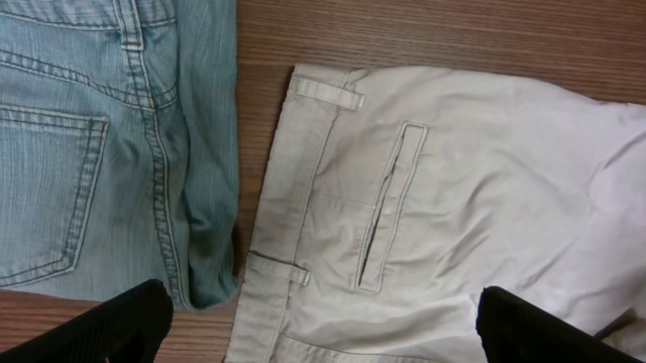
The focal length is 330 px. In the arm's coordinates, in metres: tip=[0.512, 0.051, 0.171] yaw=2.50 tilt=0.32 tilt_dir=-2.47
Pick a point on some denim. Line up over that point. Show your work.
Denim: at (119, 137)
Spot straight below the gripper: (305, 192)
Offset right in the image ≈ -0.128 m
Offset up in the image ≈ 0.044 m
Image right, in the arm's axes = (cos(yaw), sin(yaw)) = (cos(2.50), sin(2.50)) = (-0.801, 0.598)
Image up, in the arm's axes = (-sin(yaw), cos(yaw)) = (-0.598, -0.801)
Move = offset right × image right + offset up × image up = -0.128 × (-0.801, 0.598) + 0.044 × (-0.598, -0.801) = (0.076, -0.112) m
Target = tip + move = (0.512, 0.051) + (0.076, -0.112) = (0.588, -0.061) m
Length of the move = √(0.076² + (-0.112)²) = 0.135 m
Lined up before moving (within 0.02 m)? 0.135 ≥ 0.02, so no
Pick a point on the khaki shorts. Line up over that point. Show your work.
Khaki shorts: at (456, 176)
Spot straight below the gripper: (305, 192)
Offset right in the image ≈ 0.128 m
Offset up in the image ≈ 0.013 m
Image right, in the arm's axes = (cos(yaw), sin(yaw)) = (cos(2.50), sin(2.50)) = (-0.801, 0.598)
Image up, in the arm's axes = (-sin(yaw), cos(yaw)) = (-0.598, -0.801)
Move = offset right × image right + offset up × image up = 0.128 × (-0.801, 0.598) + 0.013 × (-0.598, -0.801) = (-0.110, 0.066) m
Target = tip + move = (0.512, 0.051) + (-0.110, 0.066) = (0.402, 0.117) m
Length of the move = √((-0.110)² + 0.066²) = 0.128 m
Lined up before moving (within 0.02 m)? 0.128 ≥ 0.02, so no
